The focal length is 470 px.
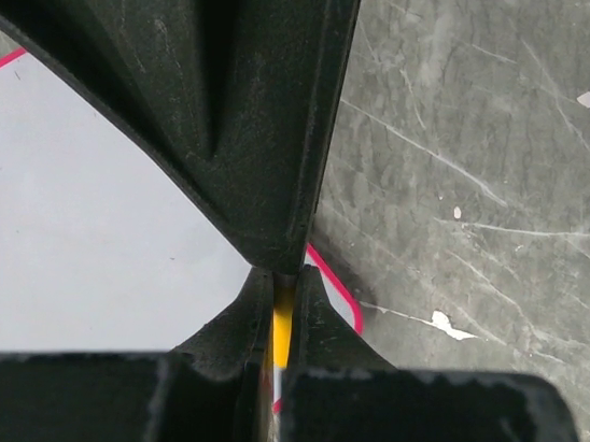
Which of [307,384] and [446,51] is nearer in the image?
[307,384]

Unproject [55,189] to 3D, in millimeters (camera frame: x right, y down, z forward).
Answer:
(-179, -23, 353)

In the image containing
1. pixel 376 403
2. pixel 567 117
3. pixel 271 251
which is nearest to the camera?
pixel 376 403

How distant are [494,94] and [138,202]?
26.6cm

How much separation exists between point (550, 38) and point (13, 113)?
1.285ft

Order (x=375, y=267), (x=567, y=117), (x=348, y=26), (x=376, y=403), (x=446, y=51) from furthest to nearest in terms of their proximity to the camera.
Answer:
1. (x=375, y=267)
2. (x=446, y=51)
3. (x=567, y=117)
4. (x=348, y=26)
5. (x=376, y=403)

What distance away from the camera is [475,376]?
33 millimetres

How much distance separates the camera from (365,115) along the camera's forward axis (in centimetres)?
34.5

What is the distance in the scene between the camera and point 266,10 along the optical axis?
0.076 meters

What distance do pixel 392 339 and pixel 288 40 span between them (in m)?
0.311

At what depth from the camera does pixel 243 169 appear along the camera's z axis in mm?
96

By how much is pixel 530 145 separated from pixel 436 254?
0.317 feet

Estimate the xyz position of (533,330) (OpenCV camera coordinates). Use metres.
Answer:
(0.163, 0.075, 0.310)

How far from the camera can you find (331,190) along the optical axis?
0.363 m

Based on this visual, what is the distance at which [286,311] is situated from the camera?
0.332ft

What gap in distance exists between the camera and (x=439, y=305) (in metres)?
0.336

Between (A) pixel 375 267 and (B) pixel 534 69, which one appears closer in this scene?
(B) pixel 534 69

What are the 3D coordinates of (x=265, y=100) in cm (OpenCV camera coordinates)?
(-0.5, -2.2, 8.6)

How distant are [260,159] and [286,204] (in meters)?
0.011

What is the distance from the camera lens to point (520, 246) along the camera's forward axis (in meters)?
0.309

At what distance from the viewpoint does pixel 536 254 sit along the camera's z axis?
305mm

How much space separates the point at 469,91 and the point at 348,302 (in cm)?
17.0

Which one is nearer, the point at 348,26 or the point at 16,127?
the point at 348,26
